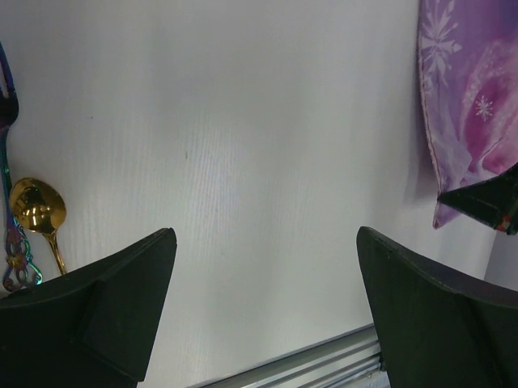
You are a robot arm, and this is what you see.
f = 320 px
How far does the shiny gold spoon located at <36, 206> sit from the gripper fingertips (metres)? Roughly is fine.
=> roughly 0.19 m
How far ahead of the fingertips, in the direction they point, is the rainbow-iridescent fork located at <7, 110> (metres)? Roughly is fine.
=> roughly 0.11 m
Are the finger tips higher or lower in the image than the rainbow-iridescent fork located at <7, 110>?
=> lower
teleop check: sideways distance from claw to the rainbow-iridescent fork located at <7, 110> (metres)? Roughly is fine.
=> 0.19 m left
